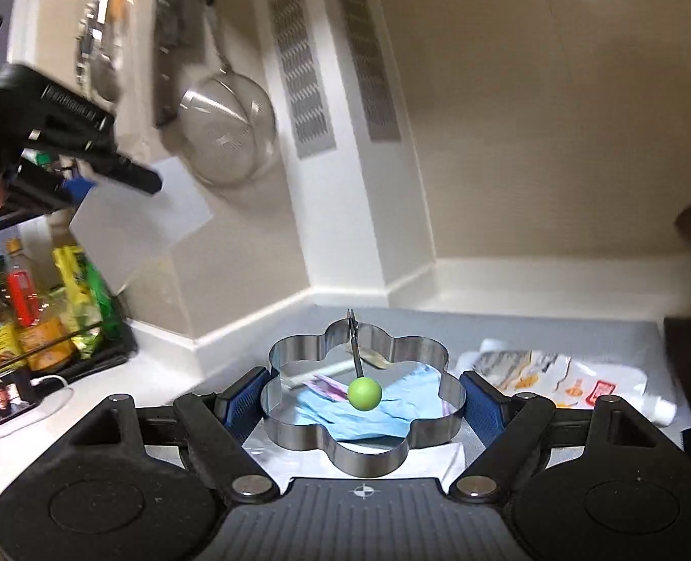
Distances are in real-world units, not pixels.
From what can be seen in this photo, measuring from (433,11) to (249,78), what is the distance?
312 millimetres

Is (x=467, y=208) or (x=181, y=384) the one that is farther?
(x=467, y=208)

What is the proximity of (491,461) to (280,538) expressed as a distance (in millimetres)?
42

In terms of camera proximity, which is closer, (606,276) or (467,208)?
(606,276)

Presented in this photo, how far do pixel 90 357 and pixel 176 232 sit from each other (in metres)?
0.55

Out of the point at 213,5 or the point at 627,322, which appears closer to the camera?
the point at 627,322

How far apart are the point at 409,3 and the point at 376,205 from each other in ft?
1.20

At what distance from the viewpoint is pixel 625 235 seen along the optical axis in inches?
16.63

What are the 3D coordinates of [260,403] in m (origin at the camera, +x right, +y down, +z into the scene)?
(-0.028, 0.040, 0.118)

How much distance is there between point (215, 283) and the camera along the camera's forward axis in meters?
0.52

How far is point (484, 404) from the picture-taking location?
0.11 metres

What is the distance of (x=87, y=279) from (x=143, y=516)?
0.76m

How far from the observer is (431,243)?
634 millimetres

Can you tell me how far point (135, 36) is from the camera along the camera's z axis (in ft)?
1.30

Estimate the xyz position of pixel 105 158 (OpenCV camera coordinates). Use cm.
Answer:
(-14.9, -7.5, 19.4)

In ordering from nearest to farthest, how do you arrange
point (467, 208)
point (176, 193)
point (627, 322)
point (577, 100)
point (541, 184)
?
point (176, 193)
point (627, 322)
point (577, 100)
point (541, 184)
point (467, 208)

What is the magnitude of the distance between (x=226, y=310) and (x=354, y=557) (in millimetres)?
514

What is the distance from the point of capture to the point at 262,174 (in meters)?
0.57

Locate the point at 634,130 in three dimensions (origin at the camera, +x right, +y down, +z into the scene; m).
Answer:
(0.378, -0.203, 0.371)

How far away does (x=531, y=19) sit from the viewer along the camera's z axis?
0.41m

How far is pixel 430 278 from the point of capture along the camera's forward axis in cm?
62.0

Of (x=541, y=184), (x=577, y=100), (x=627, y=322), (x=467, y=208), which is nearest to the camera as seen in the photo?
(x=627, y=322)

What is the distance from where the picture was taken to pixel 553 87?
426mm
